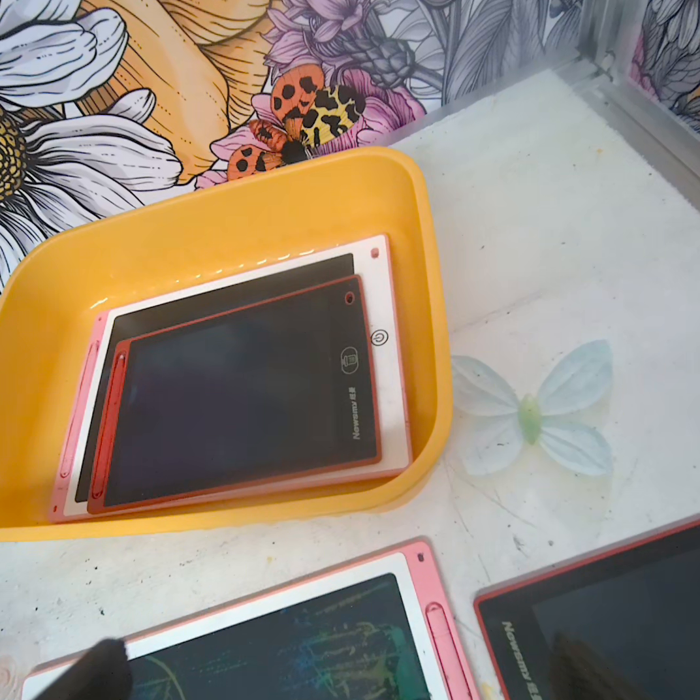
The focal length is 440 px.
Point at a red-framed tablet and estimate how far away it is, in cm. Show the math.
Position in the image: (240, 403)
Edge pixels: (100, 430), (373, 367)
Apparent size = sqrt((373 - 100)**2 + (430 - 367)**2) = 280 px
Actual size ~ 23.0 cm
Depth = focal length * actual size / apparent size = 440 * 23.0 / 280 = 36.1 cm
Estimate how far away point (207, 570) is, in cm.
30.2
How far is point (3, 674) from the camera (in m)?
0.310
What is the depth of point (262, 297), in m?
0.374
